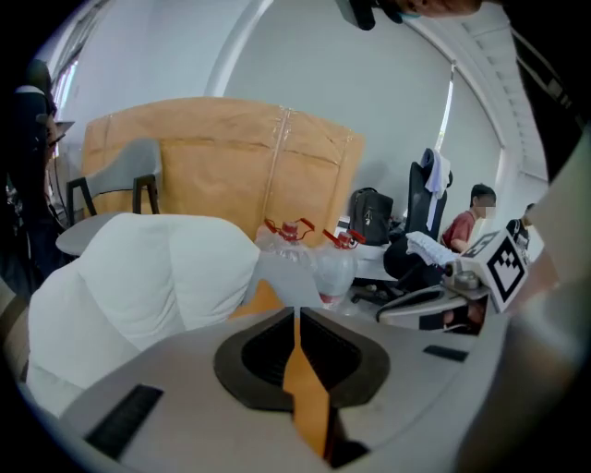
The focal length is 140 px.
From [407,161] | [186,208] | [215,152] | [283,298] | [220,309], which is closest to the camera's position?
[220,309]

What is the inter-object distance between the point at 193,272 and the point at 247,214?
471 mm

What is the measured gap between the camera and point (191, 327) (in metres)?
0.27

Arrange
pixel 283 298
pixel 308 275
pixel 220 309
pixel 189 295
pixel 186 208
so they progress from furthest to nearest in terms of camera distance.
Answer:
pixel 186 208
pixel 308 275
pixel 283 298
pixel 220 309
pixel 189 295

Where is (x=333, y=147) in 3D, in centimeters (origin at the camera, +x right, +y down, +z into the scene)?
(18.4, -44.4, 60.9)

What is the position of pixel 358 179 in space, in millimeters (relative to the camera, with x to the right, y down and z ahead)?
(456, -422, 934)

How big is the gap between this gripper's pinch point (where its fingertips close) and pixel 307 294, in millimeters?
326

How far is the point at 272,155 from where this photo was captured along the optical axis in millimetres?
600

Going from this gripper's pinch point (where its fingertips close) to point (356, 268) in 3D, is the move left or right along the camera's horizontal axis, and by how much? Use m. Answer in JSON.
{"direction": "right", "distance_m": 0.280}

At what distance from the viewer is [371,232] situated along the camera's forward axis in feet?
2.99

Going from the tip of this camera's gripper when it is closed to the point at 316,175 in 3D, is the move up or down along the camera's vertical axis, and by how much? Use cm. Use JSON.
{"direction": "up", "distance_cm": 35.9}

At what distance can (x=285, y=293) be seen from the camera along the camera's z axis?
1.245ft

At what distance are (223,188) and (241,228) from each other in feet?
0.76

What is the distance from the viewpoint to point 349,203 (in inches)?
39.95

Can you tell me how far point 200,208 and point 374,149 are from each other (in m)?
1.20

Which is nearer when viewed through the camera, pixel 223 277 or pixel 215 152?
pixel 223 277

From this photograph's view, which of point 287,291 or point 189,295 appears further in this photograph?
point 287,291

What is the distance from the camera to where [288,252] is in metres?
0.51

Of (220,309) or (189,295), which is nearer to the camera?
(189,295)

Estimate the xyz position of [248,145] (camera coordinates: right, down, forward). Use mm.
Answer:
(-224, -428, 565)

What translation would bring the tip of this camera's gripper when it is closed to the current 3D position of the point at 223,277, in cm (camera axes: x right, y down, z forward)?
(-19.1, 4.9, 20.9)

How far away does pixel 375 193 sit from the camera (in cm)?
90.8

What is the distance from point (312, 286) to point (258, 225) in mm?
456

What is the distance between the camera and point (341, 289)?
0.62 meters

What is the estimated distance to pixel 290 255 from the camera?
51.2 cm

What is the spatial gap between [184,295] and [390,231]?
1.41 meters

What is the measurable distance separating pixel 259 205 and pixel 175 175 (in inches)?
19.37
